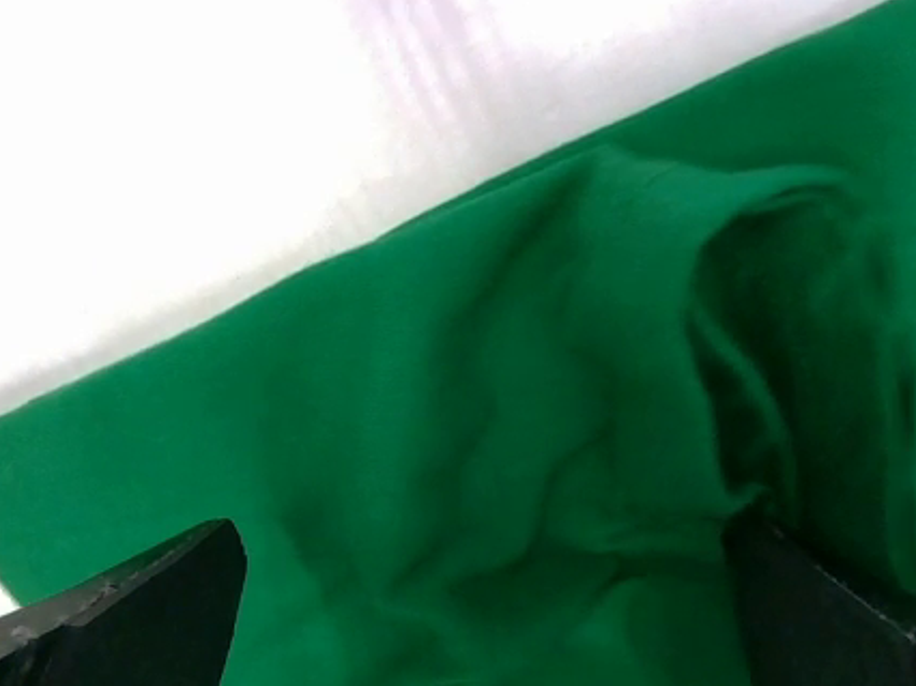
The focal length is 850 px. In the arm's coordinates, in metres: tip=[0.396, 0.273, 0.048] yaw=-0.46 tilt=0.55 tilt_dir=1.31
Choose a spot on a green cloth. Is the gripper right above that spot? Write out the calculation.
Green cloth: pixel (865, 289)
Where the gripper would land: (484, 533)
Error right in the image ≈ 0.057 m
Error up in the image ≈ 0.046 m
Image right, in the arm's axes = (cos(yaw), sin(yaw)) = (cos(-0.46), sin(-0.46)) = (0.896, -0.444)
Image up, in the arm's axes = (-sin(yaw), cos(yaw)) = (0.444, 0.896)
Move = error right × image right + error up × image up = 0.057 × (0.896, -0.444) + 0.046 × (0.444, 0.896) = (0.071, 0.016) m
Target = tip + move = (0.396, 0.273) + (0.071, 0.016) = (0.467, 0.289) m
Length of the move = √(0.071² + 0.016²) = 0.073 m
Lined up (within 0.02 m)? 0.073 ≥ 0.02, so no
